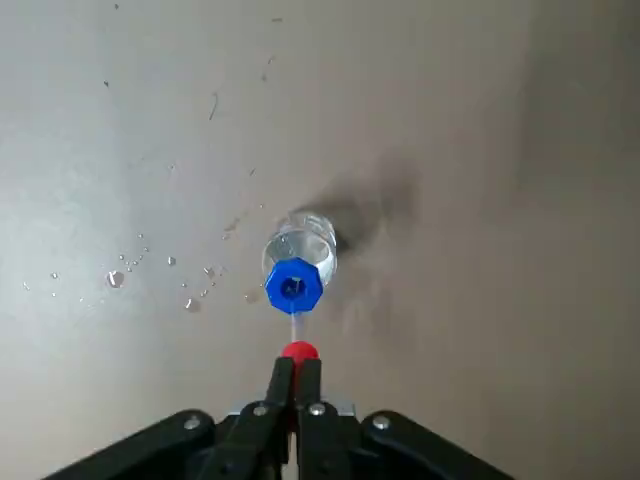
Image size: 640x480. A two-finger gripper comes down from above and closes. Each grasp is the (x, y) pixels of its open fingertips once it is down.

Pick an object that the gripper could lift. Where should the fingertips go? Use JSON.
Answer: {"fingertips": [[248, 277], [347, 256]]}

